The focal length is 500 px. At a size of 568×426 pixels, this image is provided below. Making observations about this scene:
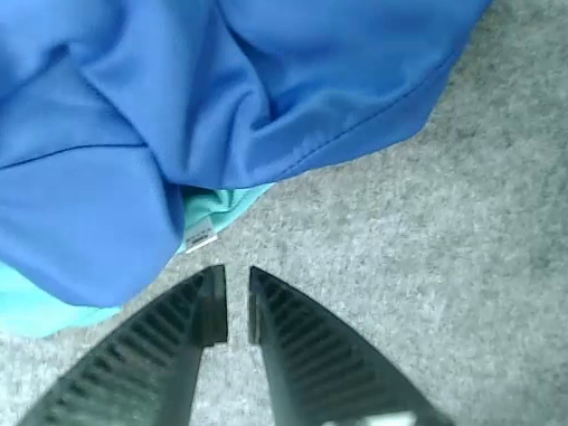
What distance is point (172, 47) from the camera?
138 millimetres

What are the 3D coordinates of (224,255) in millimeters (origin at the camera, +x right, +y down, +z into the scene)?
(-26, 19, 220)

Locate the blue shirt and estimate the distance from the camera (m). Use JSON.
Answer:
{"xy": [179, 62], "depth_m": 0.141}

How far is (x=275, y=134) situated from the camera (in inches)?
6.82

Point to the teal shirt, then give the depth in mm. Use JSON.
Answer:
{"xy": [0, 301], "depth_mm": 202}

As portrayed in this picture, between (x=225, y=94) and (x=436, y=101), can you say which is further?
(x=436, y=101)

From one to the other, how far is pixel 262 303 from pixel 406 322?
0.404 feet

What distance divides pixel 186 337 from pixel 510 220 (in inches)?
6.30

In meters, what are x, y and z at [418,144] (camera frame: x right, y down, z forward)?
(0.054, -0.027, 0.205)

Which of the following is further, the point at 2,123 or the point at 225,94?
the point at 225,94

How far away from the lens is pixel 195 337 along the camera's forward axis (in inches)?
4.35

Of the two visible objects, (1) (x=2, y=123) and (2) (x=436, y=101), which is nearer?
(1) (x=2, y=123)

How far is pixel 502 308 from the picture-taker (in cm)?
22.5

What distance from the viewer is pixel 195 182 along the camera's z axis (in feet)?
0.565

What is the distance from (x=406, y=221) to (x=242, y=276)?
7.4cm

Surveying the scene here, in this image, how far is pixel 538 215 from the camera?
0.700 ft

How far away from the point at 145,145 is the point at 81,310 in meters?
0.087

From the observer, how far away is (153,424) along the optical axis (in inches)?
3.13

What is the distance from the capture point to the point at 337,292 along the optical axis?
22.4 cm
